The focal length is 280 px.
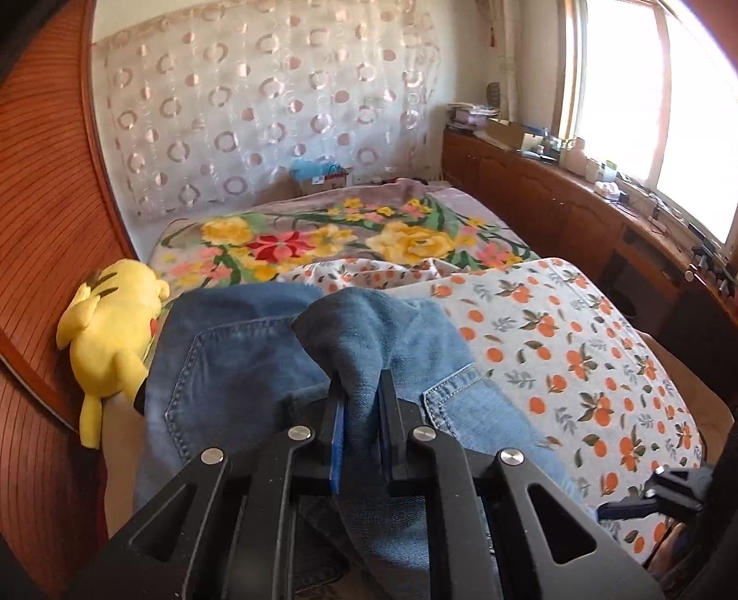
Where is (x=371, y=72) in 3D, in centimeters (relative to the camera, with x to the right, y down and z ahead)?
(5.7, -153.0, 136.8)

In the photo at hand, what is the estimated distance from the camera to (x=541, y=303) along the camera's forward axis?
34.4 cm

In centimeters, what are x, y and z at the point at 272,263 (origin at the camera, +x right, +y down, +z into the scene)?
(-27.8, -14.1, 83.9)

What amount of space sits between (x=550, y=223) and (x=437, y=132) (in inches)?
42.34

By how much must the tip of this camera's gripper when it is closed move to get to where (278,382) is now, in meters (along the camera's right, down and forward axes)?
(-0.062, 0.020, 0.071)

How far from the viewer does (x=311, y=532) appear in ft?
0.42

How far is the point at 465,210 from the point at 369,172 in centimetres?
92.8

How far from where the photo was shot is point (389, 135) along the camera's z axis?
1696mm

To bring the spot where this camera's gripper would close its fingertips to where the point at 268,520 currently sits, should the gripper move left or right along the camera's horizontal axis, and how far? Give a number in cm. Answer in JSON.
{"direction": "left", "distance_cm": 1.9}

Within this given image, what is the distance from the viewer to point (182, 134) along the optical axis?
1.24 m

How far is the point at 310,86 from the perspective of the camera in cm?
134.7

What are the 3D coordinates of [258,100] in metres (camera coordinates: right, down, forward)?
(-0.632, -1.266, 1.296)

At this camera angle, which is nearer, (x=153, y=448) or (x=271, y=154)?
(x=153, y=448)

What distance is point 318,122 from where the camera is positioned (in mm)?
1535

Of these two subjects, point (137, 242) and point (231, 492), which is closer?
point (231, 492)

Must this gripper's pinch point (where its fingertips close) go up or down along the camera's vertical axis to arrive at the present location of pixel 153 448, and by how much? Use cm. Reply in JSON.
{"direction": "down", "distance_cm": 7.3}

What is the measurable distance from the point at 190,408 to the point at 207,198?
6.053 ft

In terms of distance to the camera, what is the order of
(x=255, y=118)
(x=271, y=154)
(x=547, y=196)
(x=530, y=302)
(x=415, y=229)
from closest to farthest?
(x=530, y=302), (x=415, y=229), (x=547, y=196), (x=255, y=118), (x=271, y=154)

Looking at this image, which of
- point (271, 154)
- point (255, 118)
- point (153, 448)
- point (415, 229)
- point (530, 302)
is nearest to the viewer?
point (153, 448)

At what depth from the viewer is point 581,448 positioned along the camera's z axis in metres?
0.20

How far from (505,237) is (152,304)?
1.23 m

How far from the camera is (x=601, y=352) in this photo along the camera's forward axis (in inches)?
10.97

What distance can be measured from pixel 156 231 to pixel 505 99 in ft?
8.48

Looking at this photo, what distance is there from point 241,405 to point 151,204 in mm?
1971

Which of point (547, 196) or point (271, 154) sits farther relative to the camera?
point (271, 154)

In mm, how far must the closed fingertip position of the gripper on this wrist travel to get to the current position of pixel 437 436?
60

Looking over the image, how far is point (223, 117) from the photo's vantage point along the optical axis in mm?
1277
